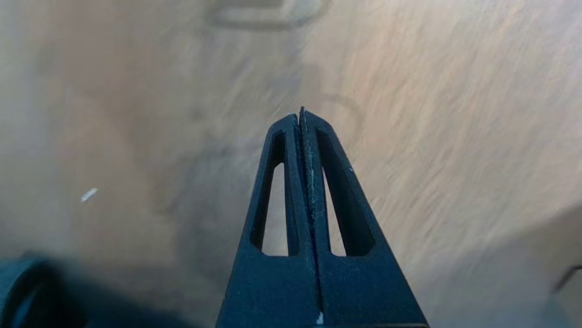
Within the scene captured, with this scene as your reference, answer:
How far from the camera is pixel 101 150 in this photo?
16.50 inches

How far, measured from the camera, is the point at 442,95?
1.282 ft

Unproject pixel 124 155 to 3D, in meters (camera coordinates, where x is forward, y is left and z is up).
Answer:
(0.423, 0.181, 0.010)

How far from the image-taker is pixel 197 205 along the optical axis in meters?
0.463

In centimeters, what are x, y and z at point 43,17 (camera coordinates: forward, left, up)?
(33.6, 22.1, 13.0)

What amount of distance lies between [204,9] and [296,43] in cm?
8.6

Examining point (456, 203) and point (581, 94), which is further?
point (456, 203)

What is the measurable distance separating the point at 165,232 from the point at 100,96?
18.8cm

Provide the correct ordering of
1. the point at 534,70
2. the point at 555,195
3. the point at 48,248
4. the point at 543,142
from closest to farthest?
1. the point at 534,70
2. the point at 543,142
3. the point at 555,195
4. the point at 48,248

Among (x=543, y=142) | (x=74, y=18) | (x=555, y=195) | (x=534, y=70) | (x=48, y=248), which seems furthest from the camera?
(x=48, y=248)

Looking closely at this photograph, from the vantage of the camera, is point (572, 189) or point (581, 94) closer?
point (581, 94)

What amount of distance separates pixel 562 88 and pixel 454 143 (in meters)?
0.108

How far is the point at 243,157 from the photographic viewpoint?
426mm

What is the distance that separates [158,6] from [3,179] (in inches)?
11.27

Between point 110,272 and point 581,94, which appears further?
point 110,272

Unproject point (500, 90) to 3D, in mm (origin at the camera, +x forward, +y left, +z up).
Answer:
(389, -196, 70)

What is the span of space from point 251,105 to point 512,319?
18.87 inches

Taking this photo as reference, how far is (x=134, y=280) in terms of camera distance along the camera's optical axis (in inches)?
21.25

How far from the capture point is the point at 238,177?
17.36 inches

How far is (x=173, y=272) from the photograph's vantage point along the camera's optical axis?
531 mm

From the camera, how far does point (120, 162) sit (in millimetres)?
427

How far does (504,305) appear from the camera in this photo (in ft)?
1.865

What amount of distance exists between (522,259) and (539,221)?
6.2cm
